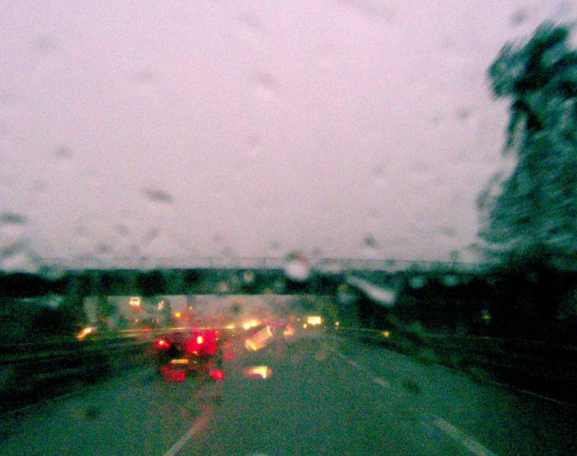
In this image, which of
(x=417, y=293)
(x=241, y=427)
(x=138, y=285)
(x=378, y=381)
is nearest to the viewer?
(x=241, y=427)

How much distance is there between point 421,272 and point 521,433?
4345 centimetres

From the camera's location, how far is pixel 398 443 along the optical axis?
5994 millimetres

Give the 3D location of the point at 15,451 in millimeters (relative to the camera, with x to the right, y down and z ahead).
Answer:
(-3335, 2652, 5829)

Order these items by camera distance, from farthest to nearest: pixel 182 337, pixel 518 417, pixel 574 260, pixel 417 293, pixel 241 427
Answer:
pixel 417 293 > pixel 574 260 > pixel 182 337 > pixel 518 417 > pixel 241 427

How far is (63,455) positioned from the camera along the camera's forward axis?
5562mm

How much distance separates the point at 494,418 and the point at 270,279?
138ft

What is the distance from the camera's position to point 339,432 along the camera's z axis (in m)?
6.55

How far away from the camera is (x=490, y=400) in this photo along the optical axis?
9.35m

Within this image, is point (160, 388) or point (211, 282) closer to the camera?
point (160, 388)

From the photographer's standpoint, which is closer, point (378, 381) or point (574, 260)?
point (378, 381)

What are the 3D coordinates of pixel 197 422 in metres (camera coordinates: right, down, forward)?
(-1.38, 2.87, 7.29)

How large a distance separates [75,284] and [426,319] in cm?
4787

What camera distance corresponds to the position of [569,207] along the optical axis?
23.1m

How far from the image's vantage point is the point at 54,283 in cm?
4575

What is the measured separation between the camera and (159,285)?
48048mm

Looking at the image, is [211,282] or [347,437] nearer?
[347,437]

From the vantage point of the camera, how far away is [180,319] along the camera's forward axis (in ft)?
44.7

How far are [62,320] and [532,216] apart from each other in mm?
63862

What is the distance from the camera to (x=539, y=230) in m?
28.6

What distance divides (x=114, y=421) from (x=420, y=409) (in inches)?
196

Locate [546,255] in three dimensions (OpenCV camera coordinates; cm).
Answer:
(1127, 121, 2215)

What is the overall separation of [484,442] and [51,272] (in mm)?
45081
